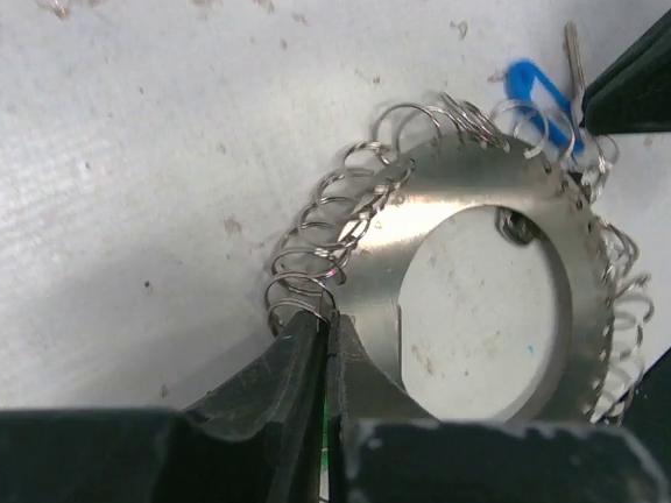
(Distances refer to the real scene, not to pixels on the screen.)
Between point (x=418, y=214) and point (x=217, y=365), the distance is 8 centimeters.
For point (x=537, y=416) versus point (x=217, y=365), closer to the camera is point (x=217, y=365).
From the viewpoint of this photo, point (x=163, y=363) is 14 centimeters away.
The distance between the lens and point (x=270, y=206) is 16 centimeters.
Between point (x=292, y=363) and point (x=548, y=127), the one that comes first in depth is point (x=292, y=363).
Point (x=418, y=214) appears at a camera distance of 17 centimeters.
